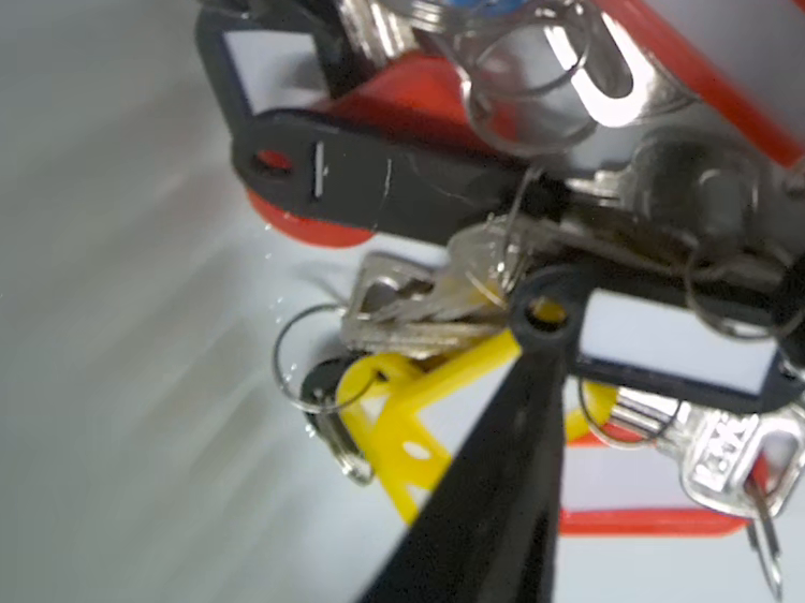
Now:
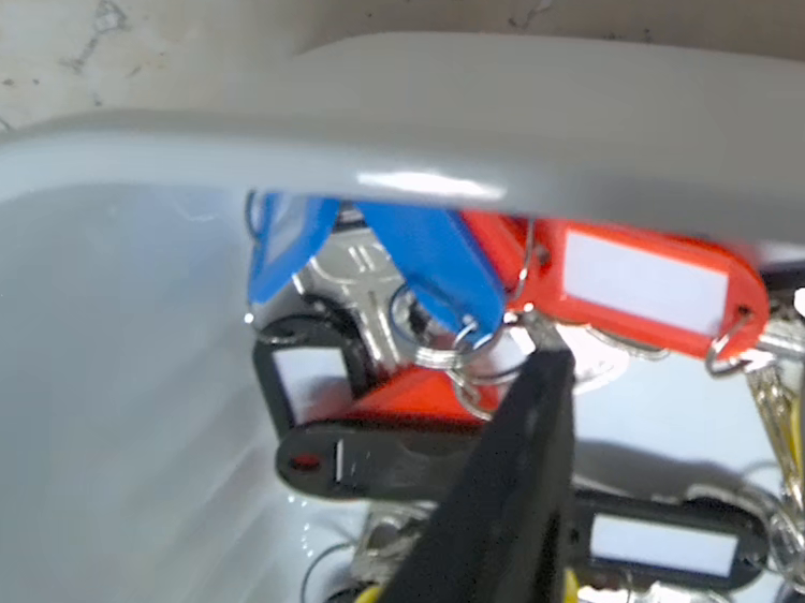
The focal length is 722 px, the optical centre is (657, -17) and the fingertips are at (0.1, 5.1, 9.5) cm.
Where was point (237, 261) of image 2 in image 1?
out of view
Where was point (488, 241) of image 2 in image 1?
out of view
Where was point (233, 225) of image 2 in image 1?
out of view
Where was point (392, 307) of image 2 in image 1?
out of view
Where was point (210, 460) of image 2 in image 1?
[142, 160]
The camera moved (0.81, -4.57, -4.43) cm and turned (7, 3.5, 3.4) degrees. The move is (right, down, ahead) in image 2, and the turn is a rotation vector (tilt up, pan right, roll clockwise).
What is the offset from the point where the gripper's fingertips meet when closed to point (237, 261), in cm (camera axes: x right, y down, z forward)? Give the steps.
Same point in image 1: out of view, so can't triangulate
Depth ≈ 14.1 cm
Right of the camera ≈ -8.3 cm
Down from the camera ≈ 5.1 cm
From the fingertips = (right, down, depth) - fingertips = (-8.3, 5.1, 14.1) - (0.1, 5.1, 9.5) = (-8.4, 0.0, 4.6) cm
If I closed now, would that point be between the fingertips? no
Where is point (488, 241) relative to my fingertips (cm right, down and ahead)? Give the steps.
Same point in image 1: out of view, so can't triangulate
Depth ≈ 12.8 cm
Right of the camera ≈ -3.0 cm
Down from the camera ≈ 4.3 cm
From the fingertips = (right, down, depth) - fingertips = (-3.0, 4.3, 12.8) - (0.1, 5.1, 9.5) = (-3.1, -0.8, 3.3) cm
If I closed now, would that point be between the fingertips? no
